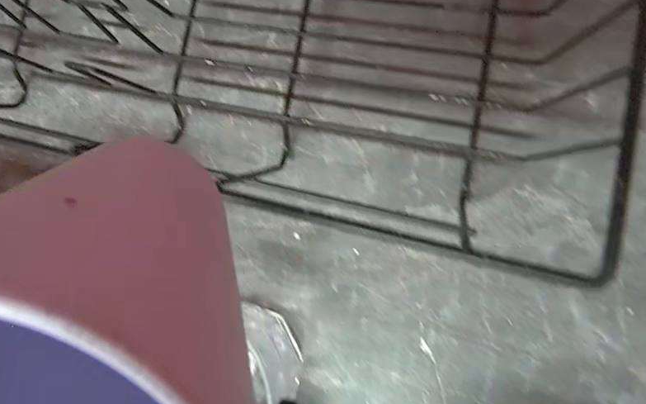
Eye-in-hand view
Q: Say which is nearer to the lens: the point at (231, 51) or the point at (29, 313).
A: The point at (29, 313) sits closer.
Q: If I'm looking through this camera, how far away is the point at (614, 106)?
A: Maybe 330 mm.
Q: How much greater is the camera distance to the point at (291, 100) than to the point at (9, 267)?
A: 298 mm.
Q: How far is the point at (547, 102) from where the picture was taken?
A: 336 mm.
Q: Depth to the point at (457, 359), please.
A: The camera is 344 mm from the point at (457, 359).
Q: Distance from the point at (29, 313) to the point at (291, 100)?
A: About 314 mm.
